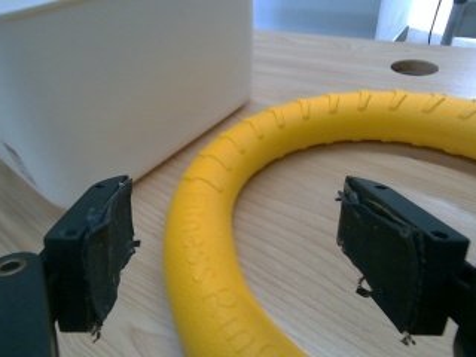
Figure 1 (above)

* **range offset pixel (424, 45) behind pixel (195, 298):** 32 cm
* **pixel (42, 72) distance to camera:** 17 cm
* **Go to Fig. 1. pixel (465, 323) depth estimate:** 7 cm
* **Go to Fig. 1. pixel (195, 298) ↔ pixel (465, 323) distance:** 10 cm
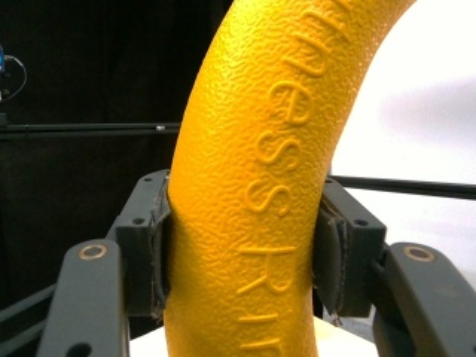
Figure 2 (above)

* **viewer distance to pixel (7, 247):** 93 cm
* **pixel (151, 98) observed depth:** 116 cm
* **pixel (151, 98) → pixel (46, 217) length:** 54 cm
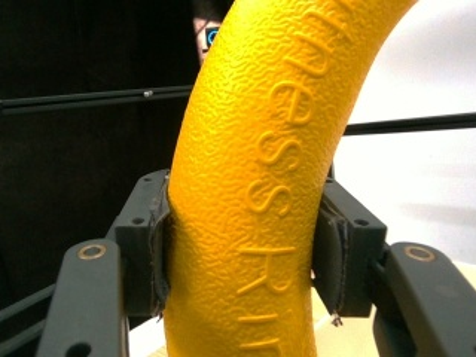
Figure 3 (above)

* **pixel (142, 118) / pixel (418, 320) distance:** 114 cm
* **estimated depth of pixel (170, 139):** 121 cm
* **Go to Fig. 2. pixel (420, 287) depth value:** 6 cm
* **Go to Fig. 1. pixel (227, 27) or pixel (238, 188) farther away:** pixel (227, 27)
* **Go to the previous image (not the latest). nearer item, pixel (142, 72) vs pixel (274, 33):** pixel (274, 33)
